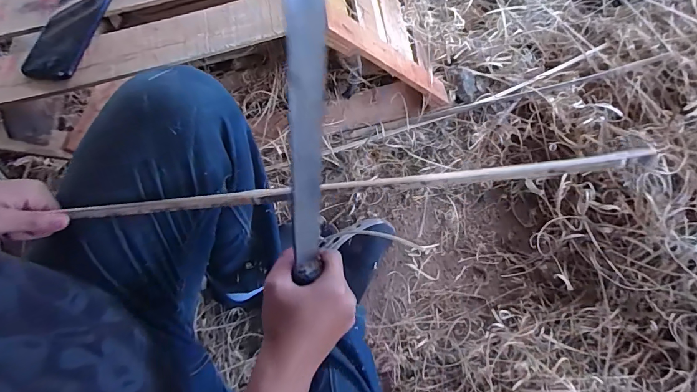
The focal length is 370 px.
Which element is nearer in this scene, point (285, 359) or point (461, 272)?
point (285, 359)

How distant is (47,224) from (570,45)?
91.7cm

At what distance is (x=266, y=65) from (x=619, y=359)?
84.2 cm

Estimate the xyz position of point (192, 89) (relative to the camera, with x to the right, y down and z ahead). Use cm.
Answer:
(-15.3, -10.6, 36.5)

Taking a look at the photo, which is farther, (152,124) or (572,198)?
(572,198)

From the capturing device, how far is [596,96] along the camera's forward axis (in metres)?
0.719

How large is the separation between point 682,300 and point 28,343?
0.791m

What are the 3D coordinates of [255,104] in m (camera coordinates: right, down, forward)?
(-0.197, -0.196, 0.786)

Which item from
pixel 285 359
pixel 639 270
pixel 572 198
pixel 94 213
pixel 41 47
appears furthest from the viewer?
pixel 572 198

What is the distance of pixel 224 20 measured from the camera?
0.499 m

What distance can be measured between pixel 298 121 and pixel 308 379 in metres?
0.228

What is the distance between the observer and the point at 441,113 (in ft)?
2.434

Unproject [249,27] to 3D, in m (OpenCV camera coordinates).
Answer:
(-0.133, -0.227, 0.491)

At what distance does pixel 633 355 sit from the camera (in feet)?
1.934

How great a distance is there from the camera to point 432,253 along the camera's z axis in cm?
73.9

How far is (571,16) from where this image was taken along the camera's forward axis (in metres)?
0.770

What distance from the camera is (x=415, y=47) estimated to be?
72.5 centimetres

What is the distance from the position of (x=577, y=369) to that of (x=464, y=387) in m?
0.183

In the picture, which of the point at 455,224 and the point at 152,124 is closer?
the point at 152,124

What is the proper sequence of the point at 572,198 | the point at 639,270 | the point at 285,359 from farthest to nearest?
1. the point at 572,198
2. the point at 639,270
3. the point at 285,359

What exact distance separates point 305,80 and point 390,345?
1.849 feet

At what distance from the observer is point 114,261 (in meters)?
0.414

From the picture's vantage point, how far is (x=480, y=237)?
745 millimetres
